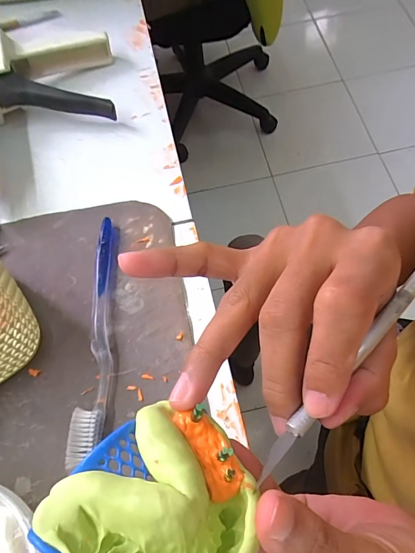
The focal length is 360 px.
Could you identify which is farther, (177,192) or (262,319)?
(177,192)

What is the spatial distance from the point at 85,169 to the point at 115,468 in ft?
0.964

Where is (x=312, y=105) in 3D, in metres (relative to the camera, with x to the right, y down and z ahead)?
(0.394, -0.608, 1.466)

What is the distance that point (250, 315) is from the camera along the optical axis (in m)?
0.150

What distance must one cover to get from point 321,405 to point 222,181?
1.294m

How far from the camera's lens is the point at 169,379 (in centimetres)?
24.7

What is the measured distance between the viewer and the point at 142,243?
30.7 centimetres

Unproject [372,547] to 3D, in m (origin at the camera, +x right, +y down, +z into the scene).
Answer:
(0.062, 0.101, 0.116)

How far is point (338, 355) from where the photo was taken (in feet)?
0.396

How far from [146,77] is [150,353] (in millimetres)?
293

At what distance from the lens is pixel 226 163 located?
139.6 centimetres

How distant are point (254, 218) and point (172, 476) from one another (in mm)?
1475

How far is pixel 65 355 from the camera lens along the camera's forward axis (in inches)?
10.33

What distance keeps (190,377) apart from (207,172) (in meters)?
1.315

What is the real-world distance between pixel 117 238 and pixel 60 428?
0.153m

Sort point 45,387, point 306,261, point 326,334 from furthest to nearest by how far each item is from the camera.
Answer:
point 45,387, point 306,261, point 326,334

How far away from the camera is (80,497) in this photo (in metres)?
0.103

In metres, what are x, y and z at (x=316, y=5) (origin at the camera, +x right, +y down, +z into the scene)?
(0.508, -1.194, 1.885)

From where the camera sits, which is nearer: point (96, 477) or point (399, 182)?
point (96, 477)

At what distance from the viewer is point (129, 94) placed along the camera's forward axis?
0.398 metres

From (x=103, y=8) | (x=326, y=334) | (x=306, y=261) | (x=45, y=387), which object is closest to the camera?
(x=326, y=334)

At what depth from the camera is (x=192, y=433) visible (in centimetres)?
12.9

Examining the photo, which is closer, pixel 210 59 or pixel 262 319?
pixel 262 319
